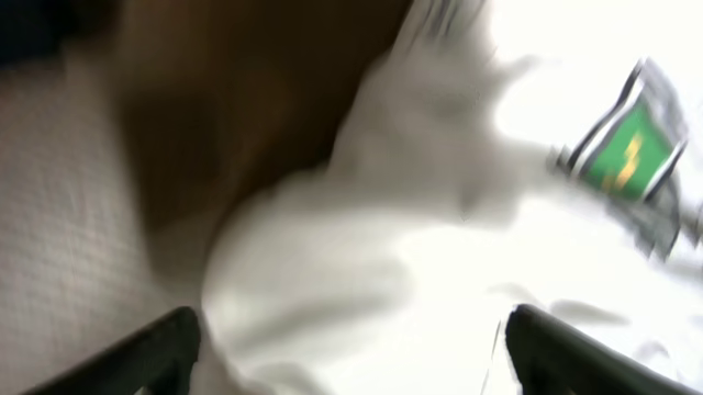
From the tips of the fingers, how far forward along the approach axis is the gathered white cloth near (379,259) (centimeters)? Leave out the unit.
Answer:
5.8
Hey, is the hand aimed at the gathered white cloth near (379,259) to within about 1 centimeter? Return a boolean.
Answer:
false
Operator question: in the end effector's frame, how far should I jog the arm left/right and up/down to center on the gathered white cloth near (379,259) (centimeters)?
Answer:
right: 1.2; down: 2.1
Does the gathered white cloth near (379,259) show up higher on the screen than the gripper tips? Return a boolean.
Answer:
true
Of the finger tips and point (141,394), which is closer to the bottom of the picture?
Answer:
point (141,394)
